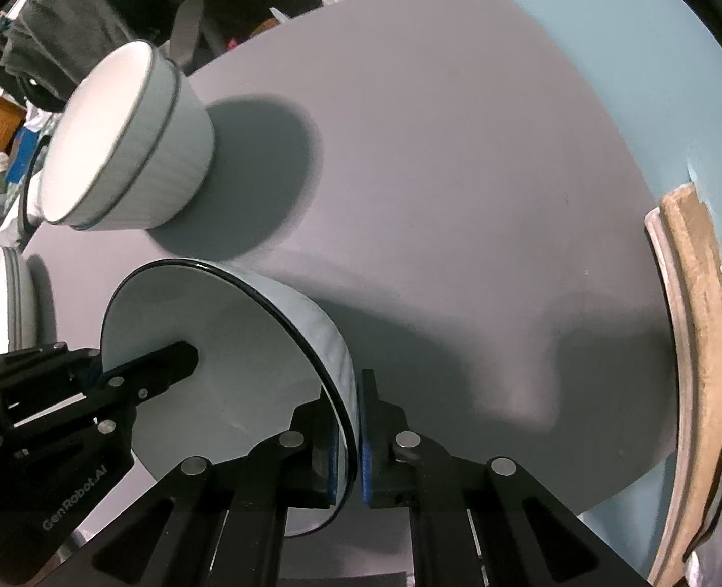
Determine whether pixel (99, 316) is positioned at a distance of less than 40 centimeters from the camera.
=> yep
